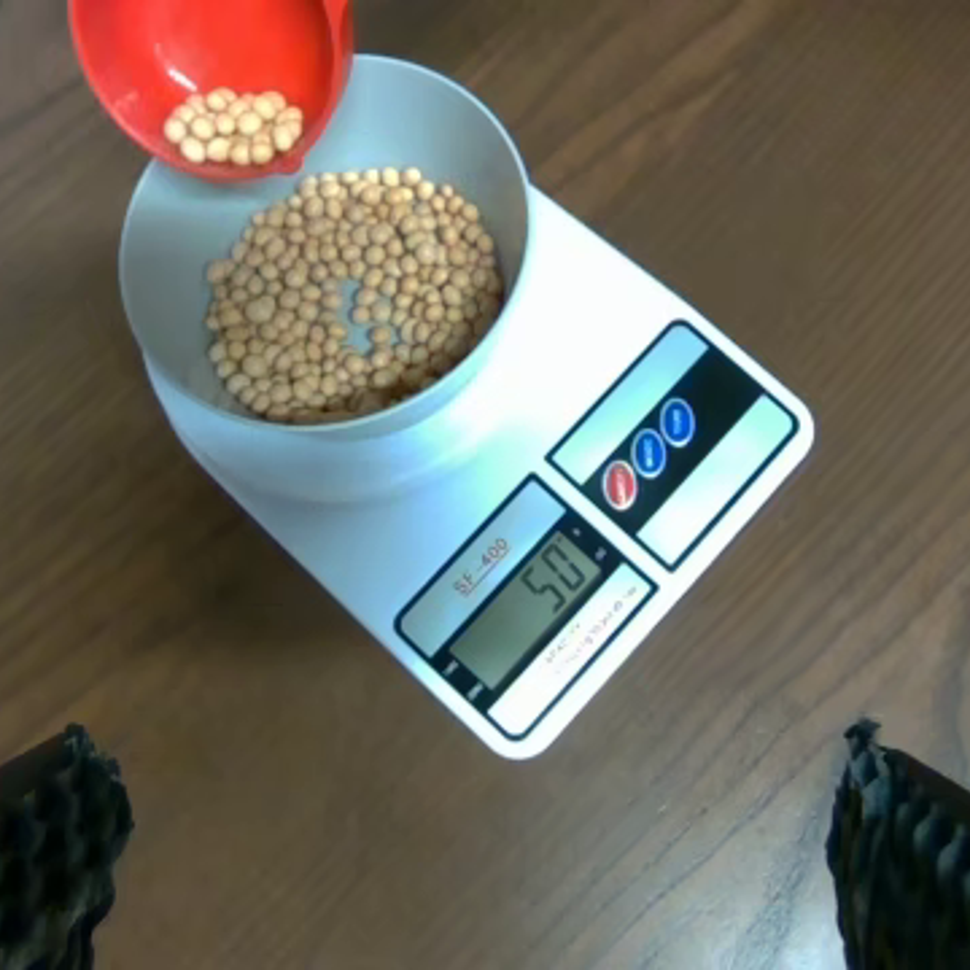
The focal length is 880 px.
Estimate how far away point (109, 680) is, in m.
0.305
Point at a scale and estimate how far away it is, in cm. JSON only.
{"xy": [510, 515], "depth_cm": 28.5}
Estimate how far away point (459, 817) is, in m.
0.283
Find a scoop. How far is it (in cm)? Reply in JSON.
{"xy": [163, 49], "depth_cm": 21.1}
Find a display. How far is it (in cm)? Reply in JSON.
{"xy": [551, 583], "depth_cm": 28.2}
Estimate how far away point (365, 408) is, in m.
0.276
